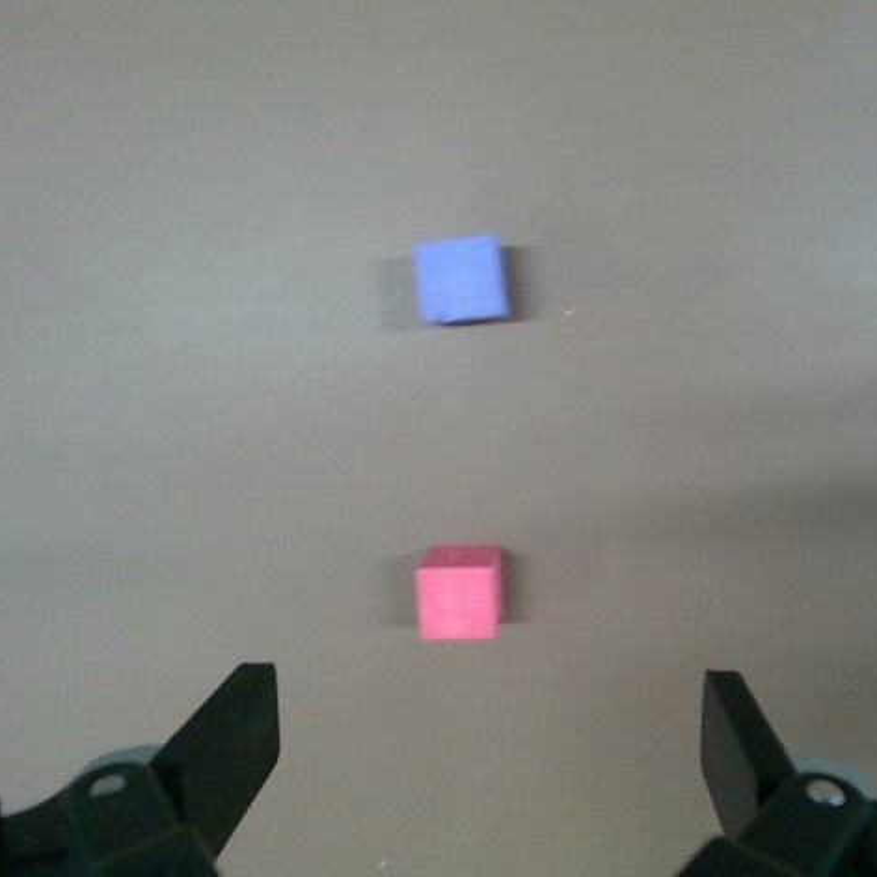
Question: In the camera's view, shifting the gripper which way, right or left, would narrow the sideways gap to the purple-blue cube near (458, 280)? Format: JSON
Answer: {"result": "left"}

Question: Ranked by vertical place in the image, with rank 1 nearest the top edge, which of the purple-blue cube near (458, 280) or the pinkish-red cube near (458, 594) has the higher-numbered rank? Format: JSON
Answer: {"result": "the pinkish-red cube"}

